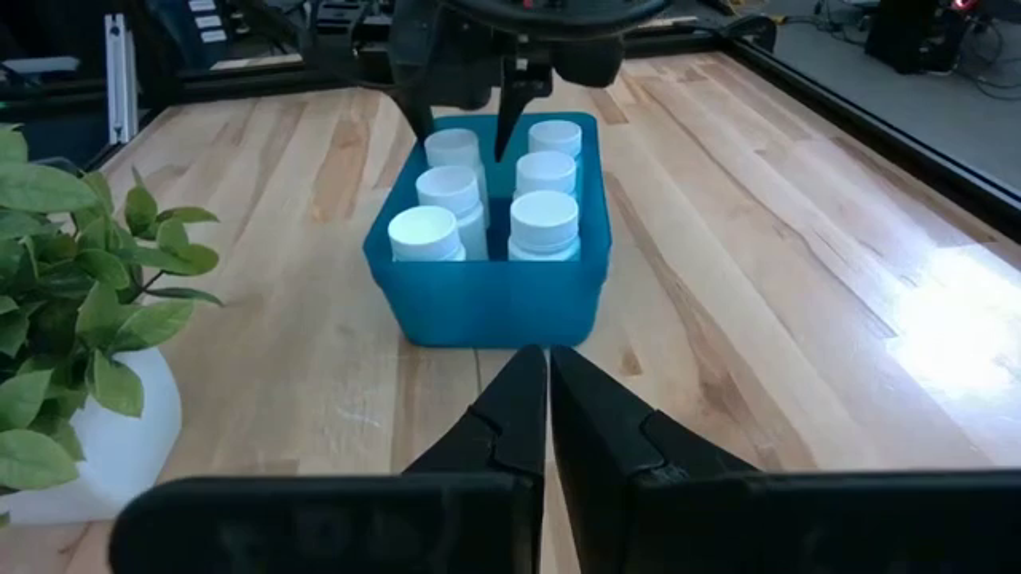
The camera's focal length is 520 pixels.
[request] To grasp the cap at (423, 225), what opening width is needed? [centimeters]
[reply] Around 3.5 centimeters
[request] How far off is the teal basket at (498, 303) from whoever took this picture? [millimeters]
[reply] Around 266 millimeters
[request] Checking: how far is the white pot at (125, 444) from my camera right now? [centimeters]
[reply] Around 21.7 centimeters
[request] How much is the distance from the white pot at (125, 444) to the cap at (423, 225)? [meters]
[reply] Around 0.163 meters
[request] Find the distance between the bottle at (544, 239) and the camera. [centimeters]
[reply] Around 26.2 centimeters
